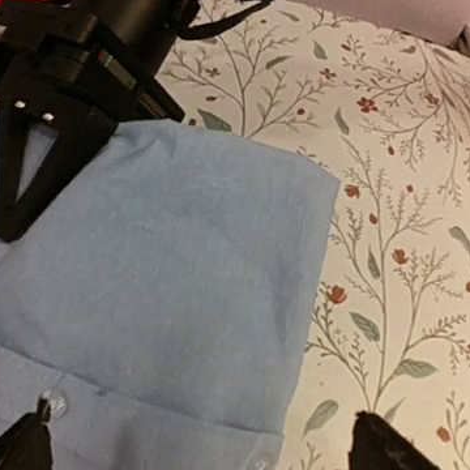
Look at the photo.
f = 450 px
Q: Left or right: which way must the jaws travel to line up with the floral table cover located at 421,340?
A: right
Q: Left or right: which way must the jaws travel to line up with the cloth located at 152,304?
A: left
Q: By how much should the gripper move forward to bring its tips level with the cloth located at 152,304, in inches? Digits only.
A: 3.2
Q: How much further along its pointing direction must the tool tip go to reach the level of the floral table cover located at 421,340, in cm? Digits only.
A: 12.2
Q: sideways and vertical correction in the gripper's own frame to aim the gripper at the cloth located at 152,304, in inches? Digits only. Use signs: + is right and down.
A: [-0.8, 0.9]
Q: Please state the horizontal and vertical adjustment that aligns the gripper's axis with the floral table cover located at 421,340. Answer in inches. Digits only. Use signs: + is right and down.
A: [5.3, 3.4]
